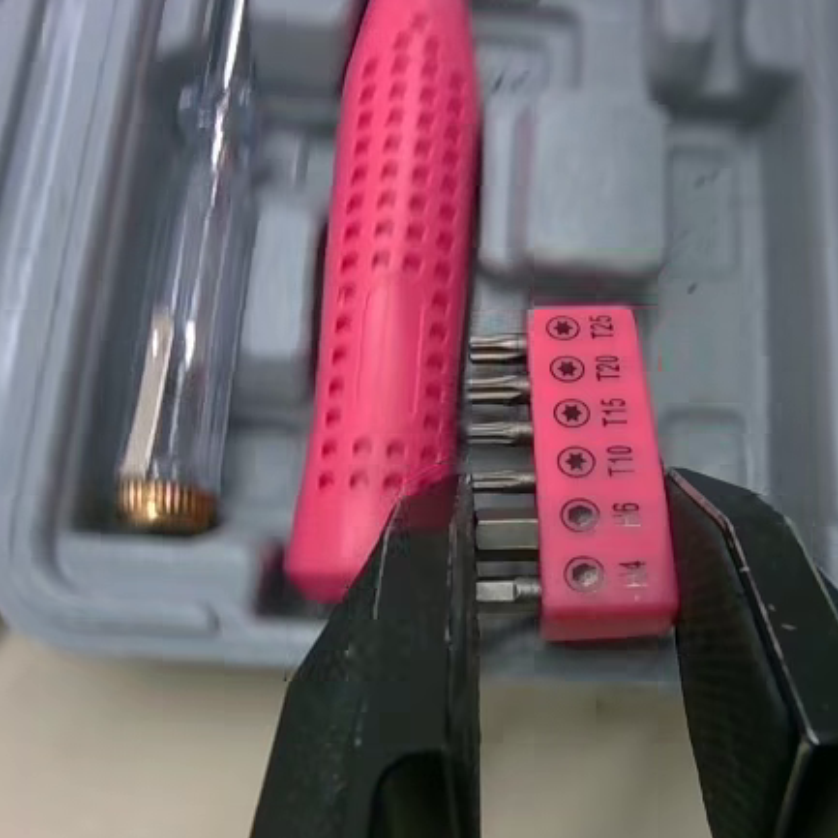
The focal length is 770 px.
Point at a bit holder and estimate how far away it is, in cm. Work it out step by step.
Pixel: (593, 424)
Edges: (535, 475), (661, 469)
Size in pixels = sqrt((661 - 535)**2 + (475 - 469)**2) = 126 px
Physical size ~ 1.5 cm
Distance = focal length * physical size / size in pixels = 770 * 1.5 / 126 = 9.2 cm
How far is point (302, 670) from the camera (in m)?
0.065
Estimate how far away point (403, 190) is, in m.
0.104
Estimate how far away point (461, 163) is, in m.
0.109
